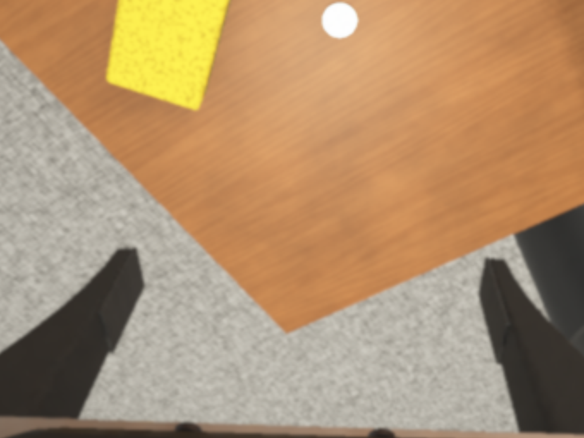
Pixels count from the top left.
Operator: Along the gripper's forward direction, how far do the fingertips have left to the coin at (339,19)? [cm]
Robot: The approach depth from the fingertips to the coin at (339,19) is about 23.3 cm.
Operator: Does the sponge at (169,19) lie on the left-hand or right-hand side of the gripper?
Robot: With the gripper as reference, the sponge at (169,19) sits to the left.
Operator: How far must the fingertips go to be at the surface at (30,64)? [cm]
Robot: Measured from the fingertips, the surface at (30,64) is 30.5 cm away.
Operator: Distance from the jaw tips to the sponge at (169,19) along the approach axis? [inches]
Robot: Projected onto the approach axis, the distance from the fingertips to the sponge at (169,19) comes to 8.1 in.
